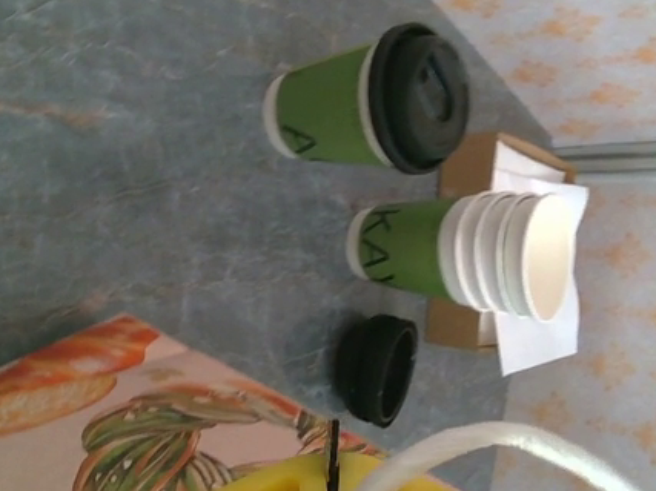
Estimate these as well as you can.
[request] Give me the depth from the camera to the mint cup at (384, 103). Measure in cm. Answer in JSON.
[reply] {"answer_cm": 33.6}
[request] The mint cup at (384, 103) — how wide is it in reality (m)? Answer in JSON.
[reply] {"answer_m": 0.074}
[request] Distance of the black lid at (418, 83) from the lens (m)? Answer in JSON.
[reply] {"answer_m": 0.341}
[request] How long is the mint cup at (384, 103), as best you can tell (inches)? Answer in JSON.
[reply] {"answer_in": 5.2}
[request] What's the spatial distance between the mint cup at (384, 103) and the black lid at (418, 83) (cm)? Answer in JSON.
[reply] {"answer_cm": 2.4}
